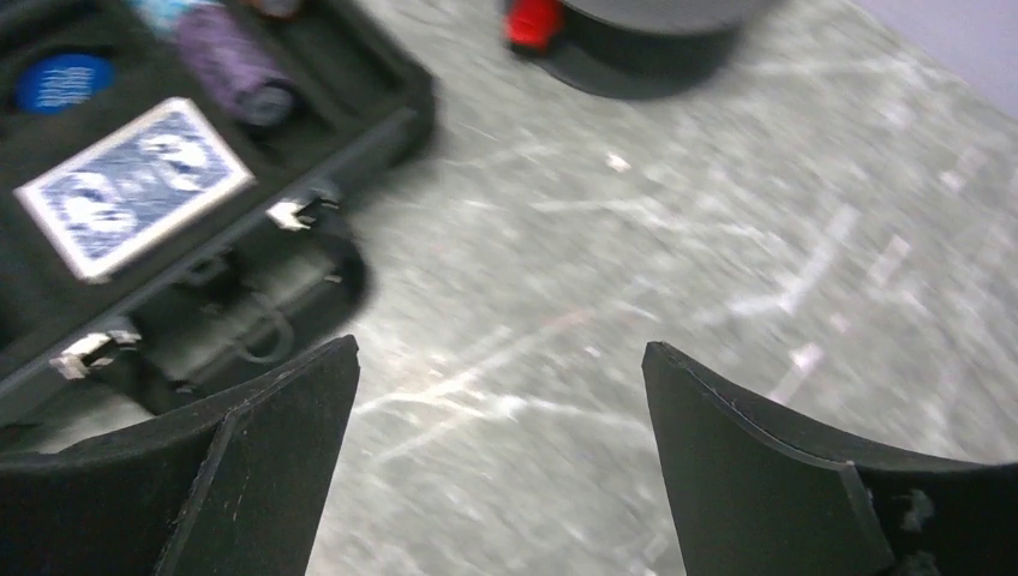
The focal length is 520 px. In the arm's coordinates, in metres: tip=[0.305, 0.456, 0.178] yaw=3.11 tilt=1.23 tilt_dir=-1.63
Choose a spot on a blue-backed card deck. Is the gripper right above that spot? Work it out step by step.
Blue-backed card deck: at (111, 203)
Going straight down, the gripper lands at: (494, 416)
Error right in the picture ~ -0.198 m
Error up in the picture ~ 0.097 m
Picture right, in the arm's axes = (cos(yaw), sin(yaw)) = (cos(3.11), sin(3.11)) = (-1.000, 0.032)
Picture up, in the arm's axes = (-sin(yaw), cos(yaw)) = (-0.032, -1.000)
Move = error right * picture right + error up * picture up = -0.198 * (-1.000, 0.032) + 0.097 * (-0.032, -1.000) = (0.195, -0.103) m
Target = tip + move = (0.305, 0.456) + (0.195, -0.103) = (0.500, 0.353) m
Distance to move = sqrt(0.195**2 + (-0.103)**2) = 0.221 m
Lined up (within 0.02 m)? 0.221 >= 0.02, so no
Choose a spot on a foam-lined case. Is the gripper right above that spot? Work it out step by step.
Foam-lined case: at (358, 125)
Going straight down, the gripper lands at: (494, 416)
Error right in the picture ~ -0.080 m
Error up in the picture ~ 0.153 m
Picture right, in the arm's axes = (cos(yaw), sin(yaw)) = (cos(3.11), sin(3.11)) = (-1.000, 0.032)
Picture up, in the arm's axes = (-sin(yaw), cos(yaw)) = (-0.032, -1.000)
Move = error right * picture right + error up * picture up = -0.080 * (-1.000, 0.032) + 0.153 * (-0.032, -1.000) = (0.075, -0.156) m
Target = tip + move = (0.305, 0.456) + (0.075, -0.156) = (0.380, 0.300) m
Distance to move = sqrt(0.075**2 + (-0.156)**2) = 0.173 m
Lined up (within 0.02 m)? 0.173 >= 0.02, so no
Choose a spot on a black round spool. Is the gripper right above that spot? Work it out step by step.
Black round spool: at (638, 48)
Going straight down, the gripper lands at: (494, 416)
Error right in the picture ~ 0.105 m
Error up in the picture ~ 0.269 m
Picture right, in the arm's axes = (cos(yaw), sin(yaw)) = (cos(3.11), sin(3.11)) = (-1.000, 0.032)
Picture up, in the arm's axes = (-sin(yaw), cos(yaw)) = (-0.032, -1.000)
Move = error right * picture right + error up * picture up = 0.105 * (-1.000, 0.032) + 0.269 * (-0.032, -1.000) = (-0.114, -0.266) m
Target = tip + move = (0.305, 0.456) + (-0.114, -0.266) = (0.191, 0.190) m
Distance to move = sqrt((-0.114)**2 + (-0.266)**2) = 0.289 m
Lined up (within 0.02 m)? 0.289 >= 0.02, so no
